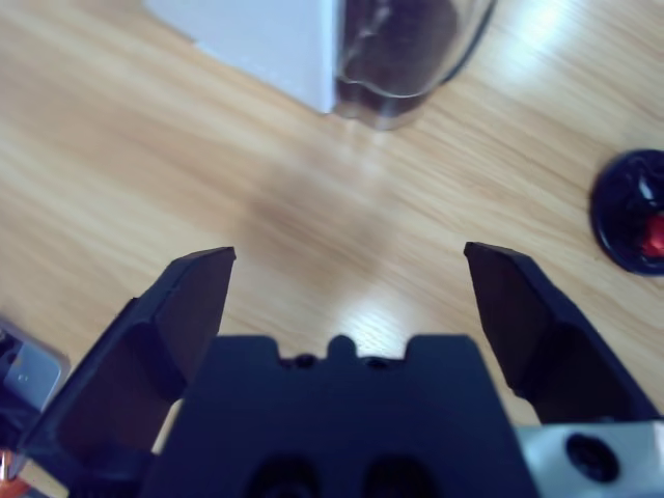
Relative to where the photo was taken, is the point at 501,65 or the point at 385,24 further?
the point at 501,65

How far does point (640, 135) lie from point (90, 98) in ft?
1.53

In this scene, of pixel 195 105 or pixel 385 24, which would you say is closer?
pixel 385 24

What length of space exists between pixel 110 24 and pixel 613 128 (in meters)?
0.43

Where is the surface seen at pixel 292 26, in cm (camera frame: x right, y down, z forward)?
(-2.7, -13.2, 17.0)

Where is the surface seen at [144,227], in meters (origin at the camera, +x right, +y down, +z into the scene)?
(-0.154, -0.028, 0.242)

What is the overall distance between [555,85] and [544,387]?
290 mm

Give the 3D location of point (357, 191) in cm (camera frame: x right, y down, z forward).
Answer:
(1.4, -5.9, 25.0)

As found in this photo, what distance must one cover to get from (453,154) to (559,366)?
0.22 meters

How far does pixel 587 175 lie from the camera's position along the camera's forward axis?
10.17 inches

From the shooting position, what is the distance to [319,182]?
0.25 meters

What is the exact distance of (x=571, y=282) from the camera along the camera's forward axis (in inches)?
10.06

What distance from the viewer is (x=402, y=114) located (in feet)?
0.76

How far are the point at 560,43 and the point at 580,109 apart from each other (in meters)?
0.06

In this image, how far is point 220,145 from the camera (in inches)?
9.72

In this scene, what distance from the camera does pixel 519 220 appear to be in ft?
0.84

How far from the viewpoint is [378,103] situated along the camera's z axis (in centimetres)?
21.8

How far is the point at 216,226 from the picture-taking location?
0.803ft

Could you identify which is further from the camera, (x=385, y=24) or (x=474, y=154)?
(x=474, y=154)

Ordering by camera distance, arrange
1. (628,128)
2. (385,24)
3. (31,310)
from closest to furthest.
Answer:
(385,24), (31,310), (628,128)

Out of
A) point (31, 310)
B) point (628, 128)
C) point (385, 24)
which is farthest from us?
point (628, 128)

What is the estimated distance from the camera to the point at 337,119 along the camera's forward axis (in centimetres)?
25.2

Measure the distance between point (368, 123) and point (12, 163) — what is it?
0.29 m
